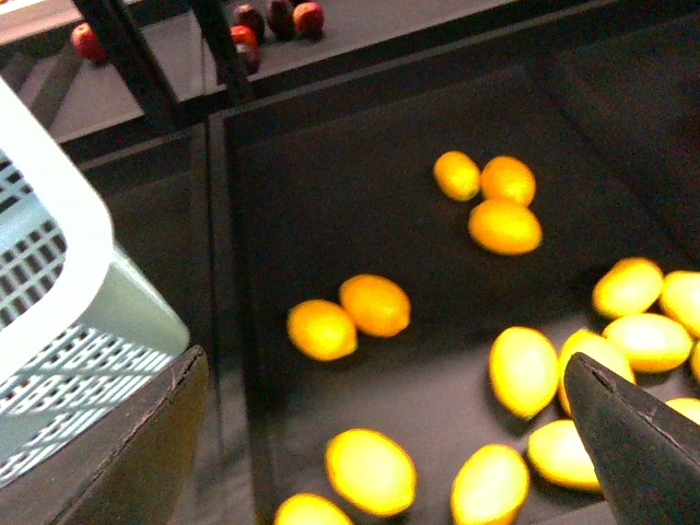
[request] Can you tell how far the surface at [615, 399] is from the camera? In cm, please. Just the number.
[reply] 8.3
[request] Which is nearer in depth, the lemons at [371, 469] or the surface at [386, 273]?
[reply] lemons at [371, 469]
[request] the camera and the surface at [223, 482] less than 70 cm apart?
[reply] yes
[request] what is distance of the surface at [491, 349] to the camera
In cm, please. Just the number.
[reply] 47.9
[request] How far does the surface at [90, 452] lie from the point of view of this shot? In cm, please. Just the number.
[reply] 6.6
